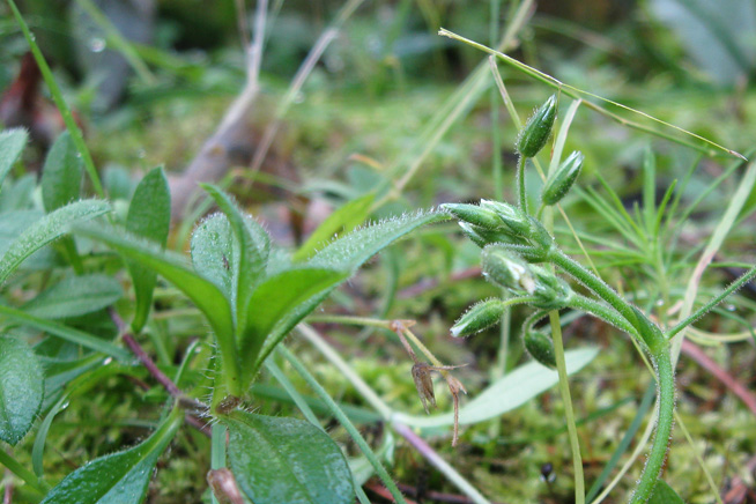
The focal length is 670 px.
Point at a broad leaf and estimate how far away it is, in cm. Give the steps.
Pixel: (503, 392)
Endpoints: (394, 420), (595, 355)
Size in the image = √((595 - 394)² + (420 - 355)²) = 211 px
Real size ≈ 2.3 cm
Distance = focal length × real size / size in the image = 670 × 2.3 / 211 = 7.3 cm
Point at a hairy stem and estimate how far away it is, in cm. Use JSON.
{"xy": [725, 294], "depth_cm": 5.6}
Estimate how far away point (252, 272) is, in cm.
5.1
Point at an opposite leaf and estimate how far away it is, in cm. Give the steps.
Pixel: (150, 229)
Endpoints: (139, 330), (155, 169)
Size in the image = √((155 - 139)² + (330 - 169)²) = 162 px
Real size ≈ 1.6 cm
Distance = focal length × real size / size in the image = 670 × 1.6 / 162 = 6.6 cm
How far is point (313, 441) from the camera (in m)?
0.052
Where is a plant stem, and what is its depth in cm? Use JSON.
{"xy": [572, 443], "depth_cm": 6.1}
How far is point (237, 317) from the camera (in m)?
0.052
